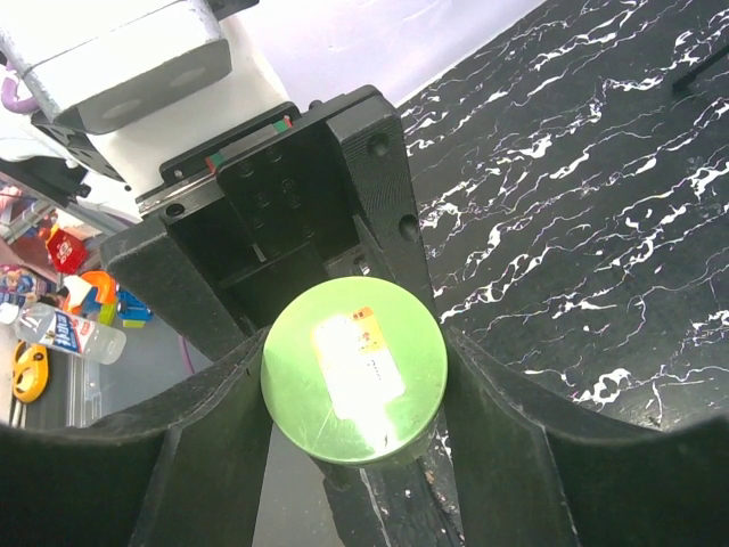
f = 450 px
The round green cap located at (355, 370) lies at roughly 11cm from the camera.
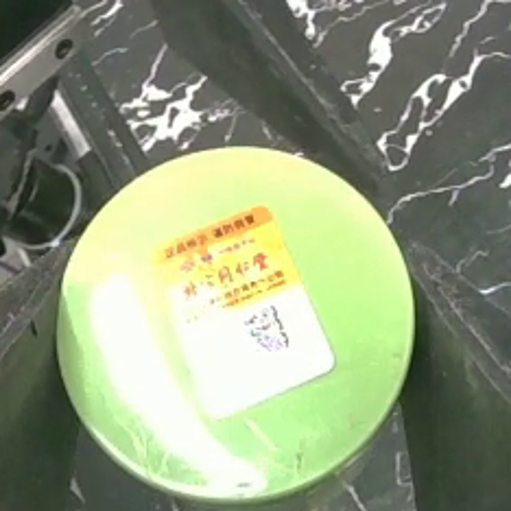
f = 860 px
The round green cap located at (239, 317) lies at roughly 12cm from the camera.
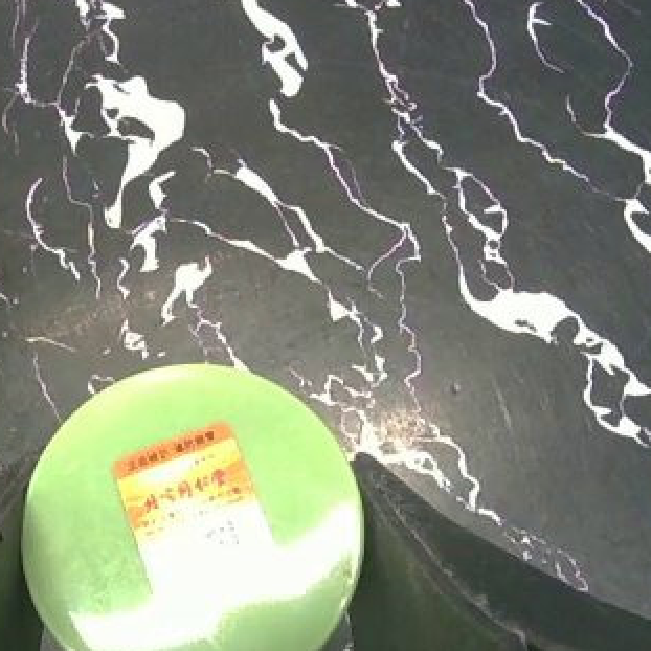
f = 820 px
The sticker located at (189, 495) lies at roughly 12cm from the camera.
